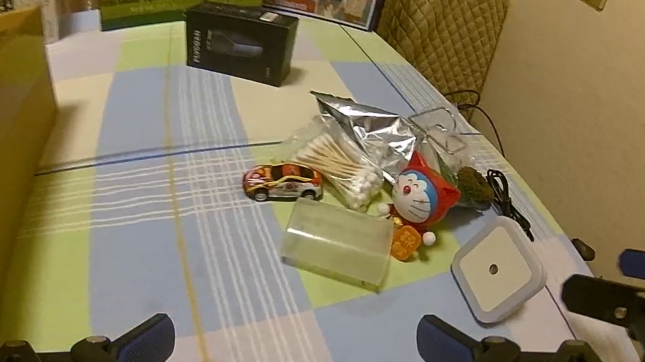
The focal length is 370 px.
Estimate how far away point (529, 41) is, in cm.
71.3
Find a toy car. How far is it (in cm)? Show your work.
Location: (284, 181)
Edge pixels: (242, 183), (322, 181)
Span in pixels = sqrt((322 - 242)**2 + (183 - 181)**2) = 80 px
Physical span ~ 6.4 cm
Depth = focal length * physical span / span in pixels = 370 * 6.4 / 80 = 29.6 cm
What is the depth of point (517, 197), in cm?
36.1
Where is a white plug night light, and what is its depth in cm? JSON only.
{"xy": [498, 270], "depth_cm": 23.7}
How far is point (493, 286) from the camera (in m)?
0.24
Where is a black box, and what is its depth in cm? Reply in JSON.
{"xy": [241, 43], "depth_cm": 37.9}
